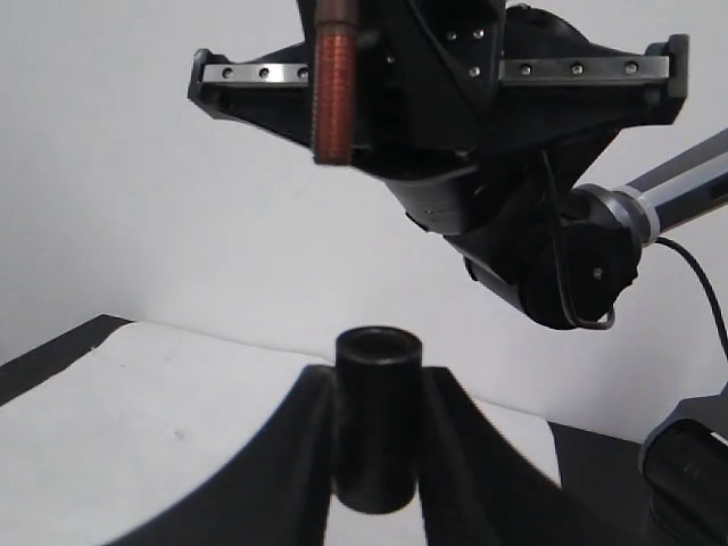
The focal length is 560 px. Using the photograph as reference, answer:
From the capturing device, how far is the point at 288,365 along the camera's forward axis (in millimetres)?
767

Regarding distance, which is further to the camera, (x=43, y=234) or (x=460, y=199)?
(x=43, y=234)

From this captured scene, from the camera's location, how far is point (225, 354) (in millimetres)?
771

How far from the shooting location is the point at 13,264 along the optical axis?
0.816 metres

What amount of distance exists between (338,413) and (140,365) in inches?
26.39

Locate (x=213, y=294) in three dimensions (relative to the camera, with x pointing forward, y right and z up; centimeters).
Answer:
(77.4, -20.9, -6.3)

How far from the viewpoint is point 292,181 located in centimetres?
69.4

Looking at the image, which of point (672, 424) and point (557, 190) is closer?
point (557, 190)

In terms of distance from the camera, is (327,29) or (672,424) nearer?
(327,29)

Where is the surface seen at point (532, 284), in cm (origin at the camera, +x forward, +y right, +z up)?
(26.7, 8.0, -1.7)

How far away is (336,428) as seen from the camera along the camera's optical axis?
108 millimetres

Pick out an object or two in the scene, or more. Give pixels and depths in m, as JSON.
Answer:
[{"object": "copper bolt", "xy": [336, 85], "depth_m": 0.122}, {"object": "black sleeve", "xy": [378, 455], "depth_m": 0.104}]

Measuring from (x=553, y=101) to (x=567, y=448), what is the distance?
23.83 inches

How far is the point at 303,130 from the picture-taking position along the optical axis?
198 mm

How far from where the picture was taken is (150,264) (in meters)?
0.776

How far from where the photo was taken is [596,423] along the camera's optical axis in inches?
28.98

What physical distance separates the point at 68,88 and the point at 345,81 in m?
0.705

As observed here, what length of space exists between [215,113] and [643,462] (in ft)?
1.406
